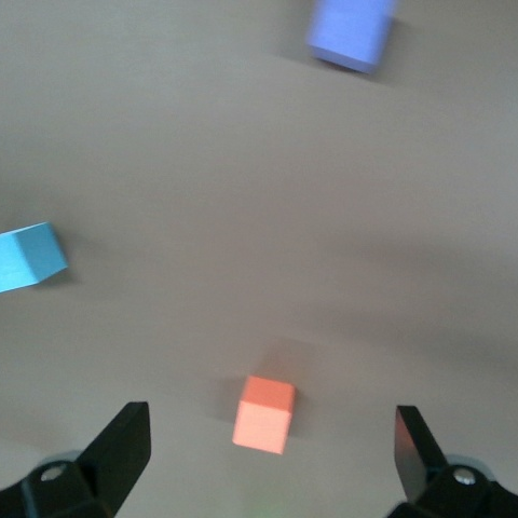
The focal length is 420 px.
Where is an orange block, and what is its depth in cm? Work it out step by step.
Location: (263, 413)
Edge pixels: (256, 449), (272, 379)
Span in the image = sqrt((272 - 256)^2 + (449 - 379)^2) = 72 px
Actual span: about 8.6 cm
Distance from the camera = focal length * actual span / span in the image = 420 * 8.6 / 72 = 50.2 cm
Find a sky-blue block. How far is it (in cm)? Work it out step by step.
Location: (18, 257)
Edge pixels: (8, 232), (25, 286)
Span in the image = sqrt((25 - 8)^2 + (286 - 232)^2) = 57 px
Actual span: about 6.2 cm
Distance from the camera = focal length * actual span / span in the image = 420 * 6.2 / 57 = 45.7 cm
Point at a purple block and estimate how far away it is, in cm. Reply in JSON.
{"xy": [351, 30], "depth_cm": 37.2}
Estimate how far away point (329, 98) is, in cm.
44.7
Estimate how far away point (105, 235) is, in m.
0.504
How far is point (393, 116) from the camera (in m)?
0.449
